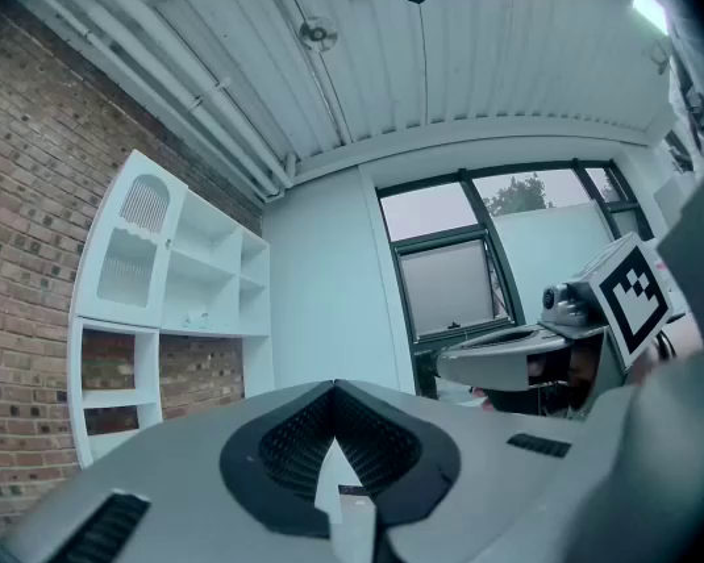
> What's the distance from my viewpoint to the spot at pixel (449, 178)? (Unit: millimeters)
1795
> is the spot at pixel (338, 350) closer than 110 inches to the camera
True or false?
True
